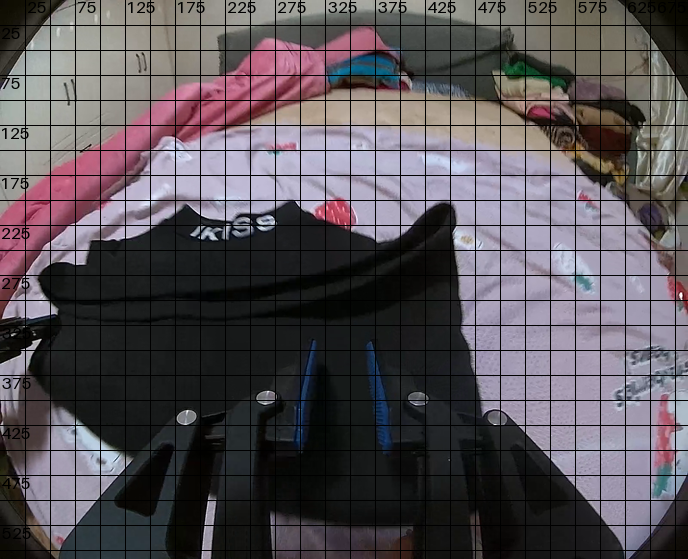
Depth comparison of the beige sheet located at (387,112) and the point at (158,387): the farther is the beige sheet located at (387,112).
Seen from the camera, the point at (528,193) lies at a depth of 31 centimeters.
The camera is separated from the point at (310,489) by 9 centimeters.
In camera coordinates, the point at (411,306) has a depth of 16 centimeters.
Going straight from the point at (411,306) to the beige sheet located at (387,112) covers 80 centimeters.
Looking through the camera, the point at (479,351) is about 16 centimeters away.
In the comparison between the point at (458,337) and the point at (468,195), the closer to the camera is the point at (458,337).
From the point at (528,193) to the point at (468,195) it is 12 centimeters.
